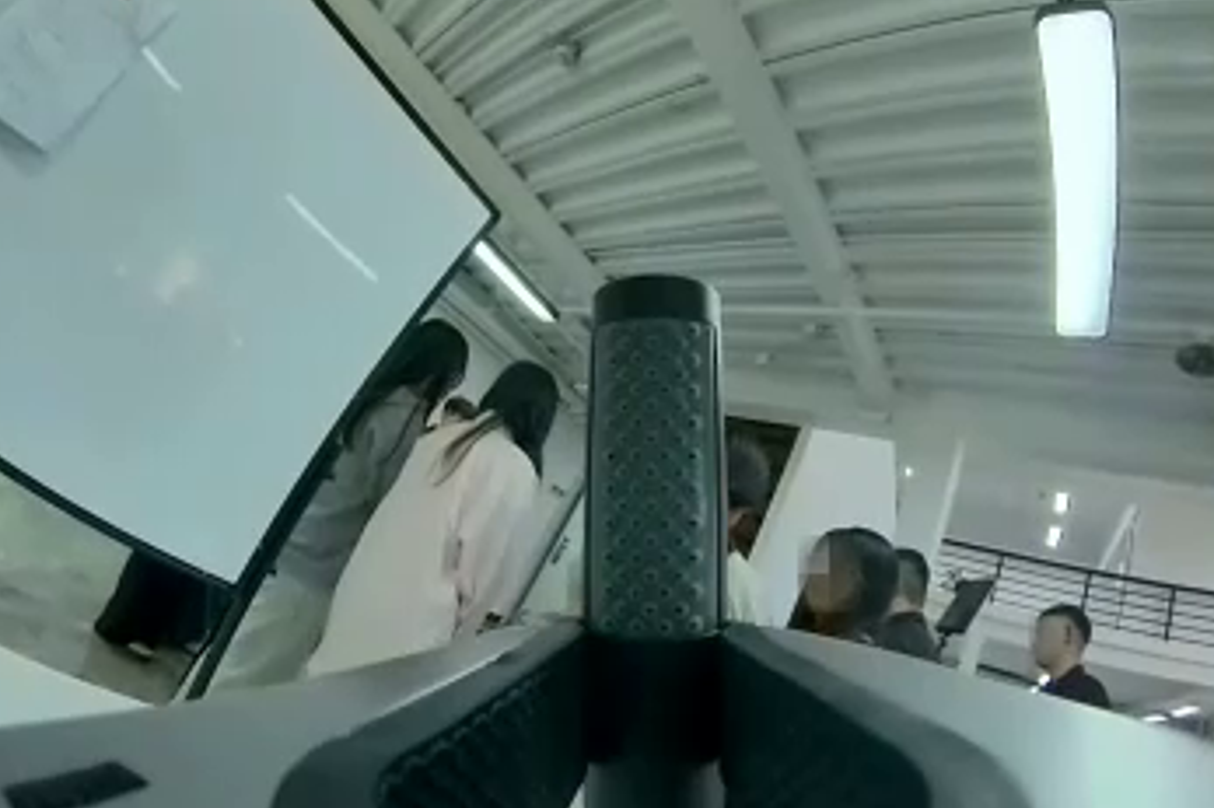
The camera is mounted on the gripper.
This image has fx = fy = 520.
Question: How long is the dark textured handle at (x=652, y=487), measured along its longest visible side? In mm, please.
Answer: 70 millimetres

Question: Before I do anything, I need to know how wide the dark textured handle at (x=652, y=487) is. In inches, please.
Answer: 1.0 inches

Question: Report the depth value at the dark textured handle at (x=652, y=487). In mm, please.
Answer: 97 millimetres

